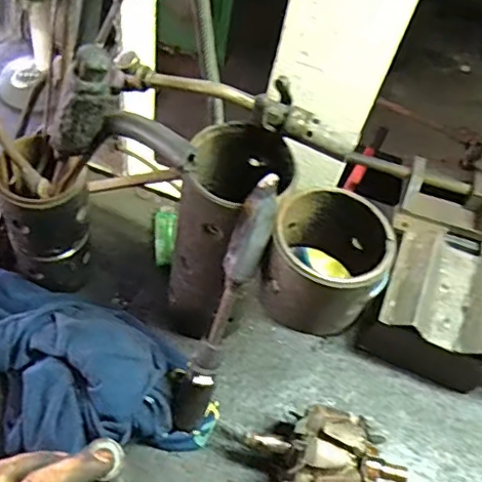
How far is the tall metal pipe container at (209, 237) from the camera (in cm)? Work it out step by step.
Edge pixels: (279, 134), (171, 324)
Physical size ≈ 20.4 cm
Size in pixels = √((279 - 171)² + (324 - 134)²) = 219 px
Focal length ≈ 570 px
Distance from the camera = focal length · physical size / size in pixels = 570 · 20.4 / 219 = 53.1 cm
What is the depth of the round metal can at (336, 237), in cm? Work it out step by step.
Edge pixels: (326, 188), (326, 336)
Physical size ≈ 11.5 cm
Size in pixels = 336 - 188 = 148 px
Distance from the camera = focal length · physical size / size in pixels = 570 · 11.5 / 148 = 44.3 cm
